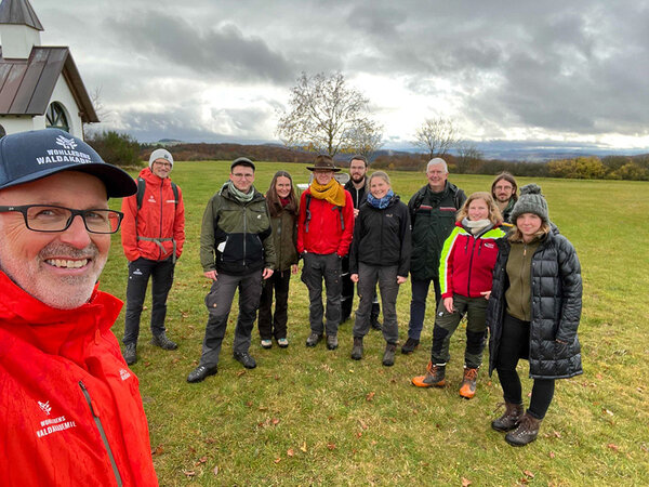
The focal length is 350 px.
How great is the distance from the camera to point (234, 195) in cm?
437

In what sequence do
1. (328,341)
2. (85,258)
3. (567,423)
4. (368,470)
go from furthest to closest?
(328,341), (567,423), (368,470), (85,258)

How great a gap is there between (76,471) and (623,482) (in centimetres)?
437

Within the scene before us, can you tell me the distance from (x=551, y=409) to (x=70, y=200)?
514cm

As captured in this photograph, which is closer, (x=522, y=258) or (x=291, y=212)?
(x=522, y=258)

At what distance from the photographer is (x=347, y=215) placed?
5250 mm

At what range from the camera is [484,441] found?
12.1 feet

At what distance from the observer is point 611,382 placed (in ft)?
15.7

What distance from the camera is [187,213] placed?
1634 cm

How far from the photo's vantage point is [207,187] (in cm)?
2567

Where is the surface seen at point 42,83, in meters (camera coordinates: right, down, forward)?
(-10.39, -5.88, 13.05)

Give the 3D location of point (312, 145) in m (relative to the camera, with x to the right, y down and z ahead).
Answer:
(-0.84, -6.60, 23.86)

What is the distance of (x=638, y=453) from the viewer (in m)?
3.55

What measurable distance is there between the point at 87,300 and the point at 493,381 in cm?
492

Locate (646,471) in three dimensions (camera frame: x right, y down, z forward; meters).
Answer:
(3.05, 2.16, 3.35)

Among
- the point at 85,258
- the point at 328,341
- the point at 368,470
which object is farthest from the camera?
the point at 328,341

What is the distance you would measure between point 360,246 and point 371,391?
190 centimetres

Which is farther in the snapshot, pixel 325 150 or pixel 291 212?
pixel 325 150

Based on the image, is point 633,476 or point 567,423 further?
point 567,423

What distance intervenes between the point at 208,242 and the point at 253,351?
191 cm

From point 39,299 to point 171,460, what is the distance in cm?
285

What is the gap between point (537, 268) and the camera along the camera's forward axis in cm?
332

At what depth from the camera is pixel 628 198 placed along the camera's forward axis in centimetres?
2758
